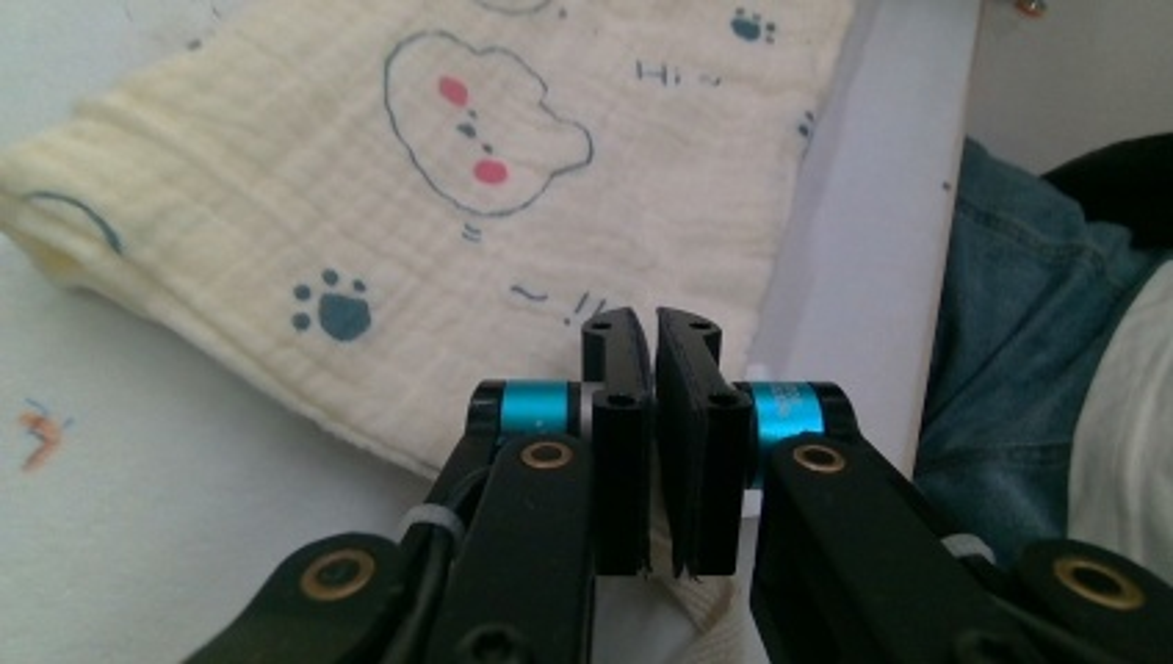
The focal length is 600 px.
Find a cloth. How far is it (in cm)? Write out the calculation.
Pixel: (402, 181)
Opposite edges: (15, 237), (778, 237)
Apparent span = 778 − 15 = 763 px
Physical span ≈ 16.4 cm
Distance = focal length × physical span ÷ apparent span = 600 × 16.4 ÷ 763 = 12.9 cm
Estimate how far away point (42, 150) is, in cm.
10.9
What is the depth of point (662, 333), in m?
0.100
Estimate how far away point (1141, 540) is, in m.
0.191
